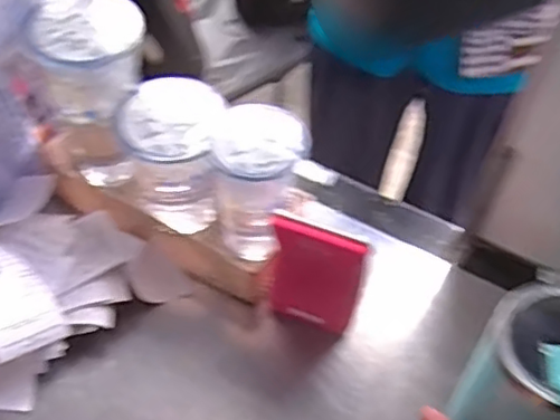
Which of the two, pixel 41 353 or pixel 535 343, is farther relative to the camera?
pixel 41 353

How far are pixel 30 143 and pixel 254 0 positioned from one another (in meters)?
1.444

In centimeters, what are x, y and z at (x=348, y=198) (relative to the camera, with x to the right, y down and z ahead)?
(8.6, -1.1, 88.2)

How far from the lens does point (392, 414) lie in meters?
0.650

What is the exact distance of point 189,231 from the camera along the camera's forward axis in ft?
2.561

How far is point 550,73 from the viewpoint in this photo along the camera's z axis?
0.657 meters

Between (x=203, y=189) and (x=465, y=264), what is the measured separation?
1.049 ft

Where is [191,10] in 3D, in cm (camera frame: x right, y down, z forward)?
(-25.8, -55.2, 201.2)

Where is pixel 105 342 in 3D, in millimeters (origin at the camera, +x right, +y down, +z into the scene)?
(-180, 137, 665)

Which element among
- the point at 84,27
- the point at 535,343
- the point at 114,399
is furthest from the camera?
the point at 84,27

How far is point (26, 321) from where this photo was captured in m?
0.625

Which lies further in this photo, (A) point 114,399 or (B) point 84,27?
(B) point 84,27

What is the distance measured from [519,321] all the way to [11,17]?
53.8 cm

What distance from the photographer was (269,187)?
0.707 metres

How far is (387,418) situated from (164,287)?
0.271m

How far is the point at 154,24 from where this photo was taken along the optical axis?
145.1cm

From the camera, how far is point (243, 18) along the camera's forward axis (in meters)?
2.129

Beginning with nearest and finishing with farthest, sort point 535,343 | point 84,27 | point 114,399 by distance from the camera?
point 535,343, point 114,399, point 84,27

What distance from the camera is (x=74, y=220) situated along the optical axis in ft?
2.355

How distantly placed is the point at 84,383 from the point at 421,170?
853 mm

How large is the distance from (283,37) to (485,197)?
1.296 metres

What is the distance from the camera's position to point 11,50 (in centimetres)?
68.9
